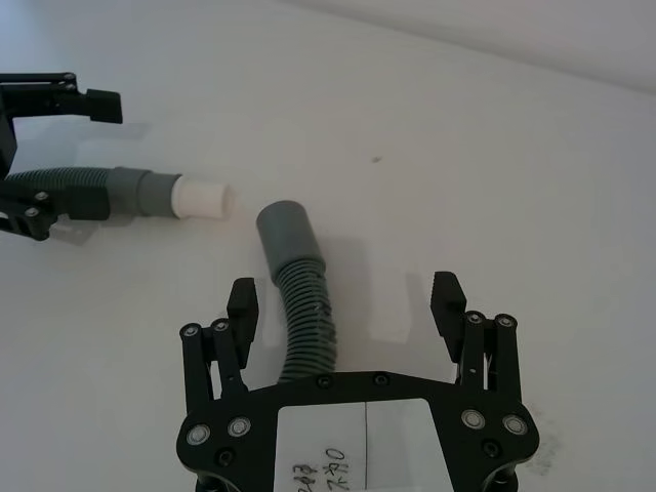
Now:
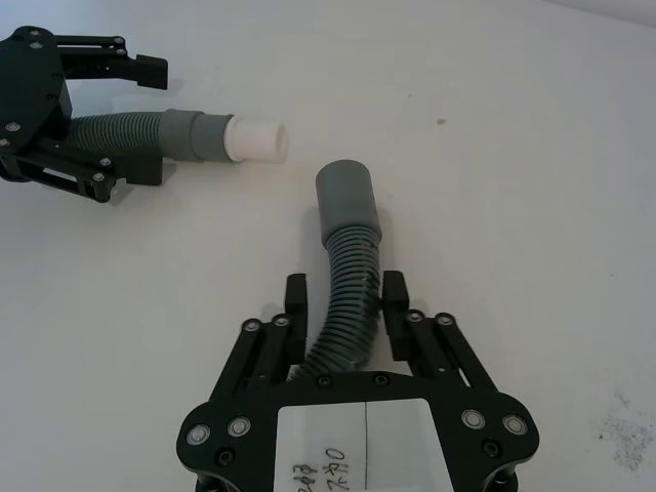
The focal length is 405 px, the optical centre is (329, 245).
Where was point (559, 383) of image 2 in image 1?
hidden
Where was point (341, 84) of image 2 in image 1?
[283, 142]
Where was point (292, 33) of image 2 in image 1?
[239, 94]
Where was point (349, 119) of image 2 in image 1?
[290, 174]
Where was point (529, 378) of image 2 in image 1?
hidden
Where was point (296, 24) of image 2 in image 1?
[243, 86]
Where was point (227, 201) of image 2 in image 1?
[174, 253]
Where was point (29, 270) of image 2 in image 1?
out of view
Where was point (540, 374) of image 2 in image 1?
hidden
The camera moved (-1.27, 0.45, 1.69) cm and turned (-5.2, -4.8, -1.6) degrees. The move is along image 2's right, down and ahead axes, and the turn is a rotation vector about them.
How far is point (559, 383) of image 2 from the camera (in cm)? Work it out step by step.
In image 1: hidden, so can't triangulate
Depth by eye ≈ 15.3 cm
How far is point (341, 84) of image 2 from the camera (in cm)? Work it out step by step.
In image 1: (283, 142)
Lens distortion: small
Without the rotation = (283, 142) rotated by (5.2, 4.8, 1.6) degrees = (320, 102)
Shift in x = 320 - 341 = -21 px
Pixels from centre = 320 - 329 = -9 px
Depth = (focal length · move right - pixels from centre · move ahead) / shift = (405 · (-1.27) - (-9) · 1.69) / (-21) = (-514.35 - (-15.21)) / (-21) = -499.14 / (-21) = 23.8 cm
